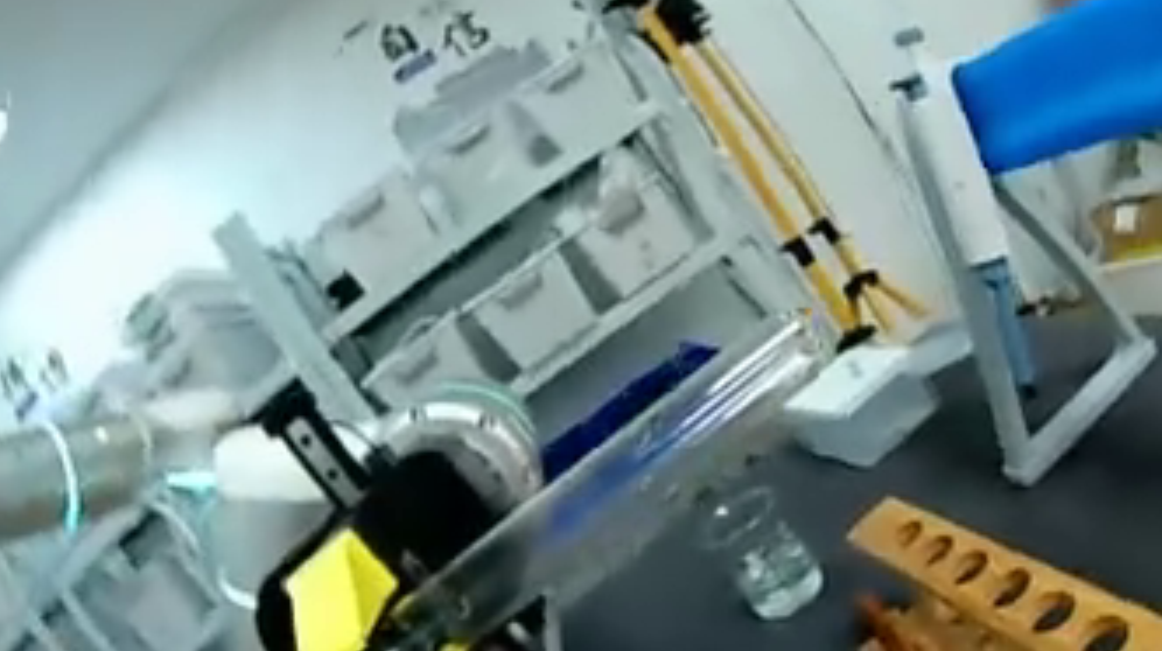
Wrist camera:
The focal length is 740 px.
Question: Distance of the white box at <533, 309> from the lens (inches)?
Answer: 70.8 in

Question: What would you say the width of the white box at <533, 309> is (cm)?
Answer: 24.6 cm

